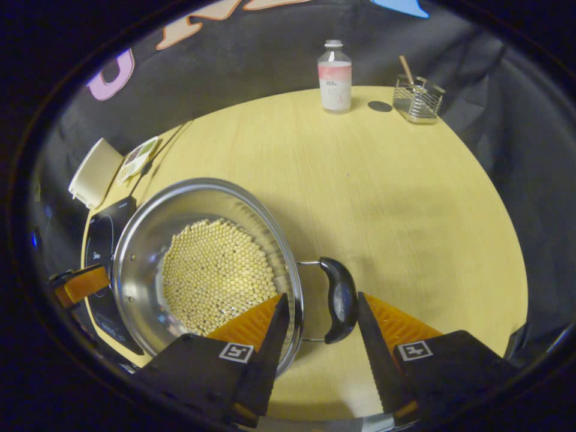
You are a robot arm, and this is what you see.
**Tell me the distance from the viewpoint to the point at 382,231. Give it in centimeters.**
20.9 centimeters from the camera.

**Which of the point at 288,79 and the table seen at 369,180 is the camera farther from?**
I think the point at 288,79.

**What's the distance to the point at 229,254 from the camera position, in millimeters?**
Close to 231 millimeters.

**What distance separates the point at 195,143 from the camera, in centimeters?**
It's 39.4 centimeters away.

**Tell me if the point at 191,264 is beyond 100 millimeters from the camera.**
Yes

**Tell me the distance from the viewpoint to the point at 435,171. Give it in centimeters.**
The camera is 23.0 centimeters from the point at 435,171.

